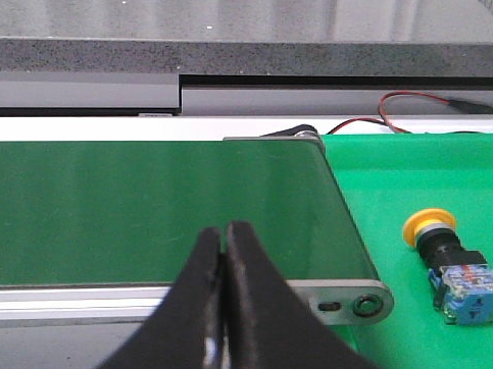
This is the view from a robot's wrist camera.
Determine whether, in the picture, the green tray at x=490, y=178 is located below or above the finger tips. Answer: above
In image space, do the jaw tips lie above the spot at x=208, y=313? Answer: yes
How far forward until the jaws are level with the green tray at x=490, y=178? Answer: around 330 mm
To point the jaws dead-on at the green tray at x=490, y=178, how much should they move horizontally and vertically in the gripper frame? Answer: 247 mm to the right and 141 mm down
